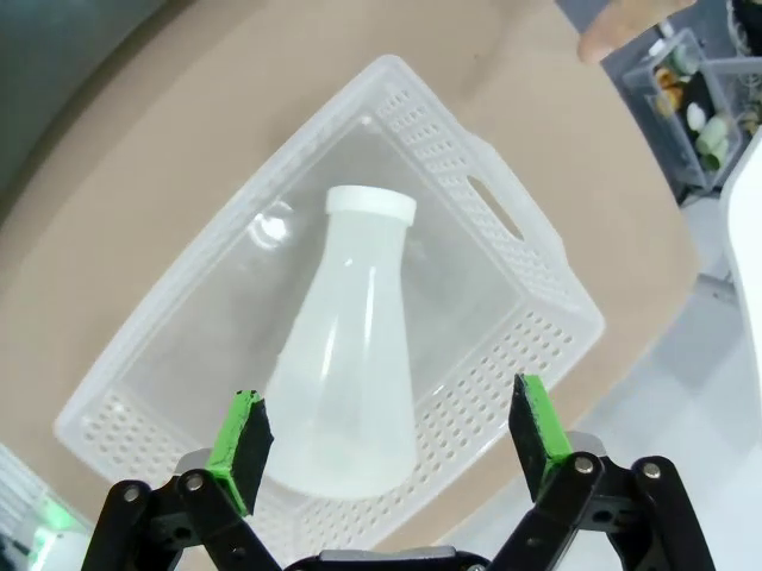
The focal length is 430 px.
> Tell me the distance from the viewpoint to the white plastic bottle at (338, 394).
233mm.
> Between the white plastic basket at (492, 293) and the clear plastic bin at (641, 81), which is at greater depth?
The clear plastic bin.
